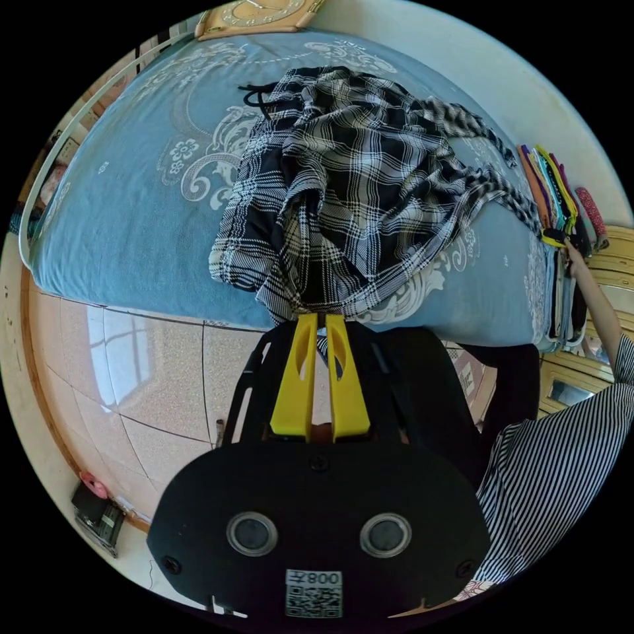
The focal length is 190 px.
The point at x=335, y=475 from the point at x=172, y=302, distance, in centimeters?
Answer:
21.1
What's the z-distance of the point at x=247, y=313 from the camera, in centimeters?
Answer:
18.3
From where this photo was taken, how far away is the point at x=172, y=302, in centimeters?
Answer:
16.1
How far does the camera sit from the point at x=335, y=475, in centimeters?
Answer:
4.3
